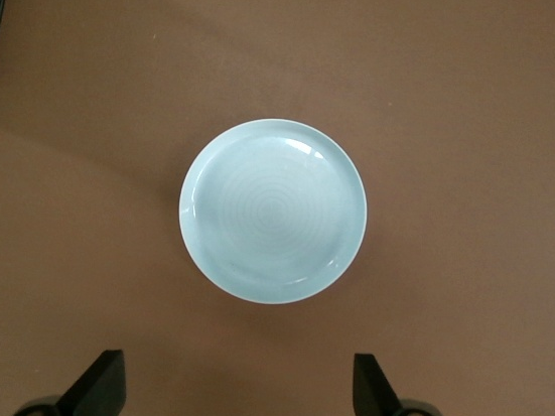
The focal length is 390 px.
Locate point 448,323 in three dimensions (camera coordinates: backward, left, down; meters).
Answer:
(-0.420, -0.185, 0.126)

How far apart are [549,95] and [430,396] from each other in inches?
13.29

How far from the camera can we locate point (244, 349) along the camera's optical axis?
42.6 cm

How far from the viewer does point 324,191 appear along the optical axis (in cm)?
39.0

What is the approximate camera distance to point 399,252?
408 millimetres

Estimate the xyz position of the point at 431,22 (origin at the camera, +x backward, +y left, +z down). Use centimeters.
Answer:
(-37.3, -14.5, -17.4)

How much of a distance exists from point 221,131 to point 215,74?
5.5cm

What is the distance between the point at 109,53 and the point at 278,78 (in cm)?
16.6

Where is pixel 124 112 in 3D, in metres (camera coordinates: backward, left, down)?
(-0.387, 0.153, -0.095)

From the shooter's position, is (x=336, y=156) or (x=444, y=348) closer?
(x=336, y=156)

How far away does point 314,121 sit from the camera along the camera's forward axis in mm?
388

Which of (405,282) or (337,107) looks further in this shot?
(405,282)

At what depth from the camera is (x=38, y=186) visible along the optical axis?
39.9cm

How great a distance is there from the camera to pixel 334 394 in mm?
434

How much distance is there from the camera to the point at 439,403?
1.427ft

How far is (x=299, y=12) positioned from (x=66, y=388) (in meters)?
0.478

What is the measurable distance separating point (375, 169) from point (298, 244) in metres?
0.107

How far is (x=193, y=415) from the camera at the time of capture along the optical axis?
439mm

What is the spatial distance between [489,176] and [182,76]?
320mm

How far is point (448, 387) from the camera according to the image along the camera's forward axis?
1.416 ft

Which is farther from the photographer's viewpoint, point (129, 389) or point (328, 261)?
point (129, 389)
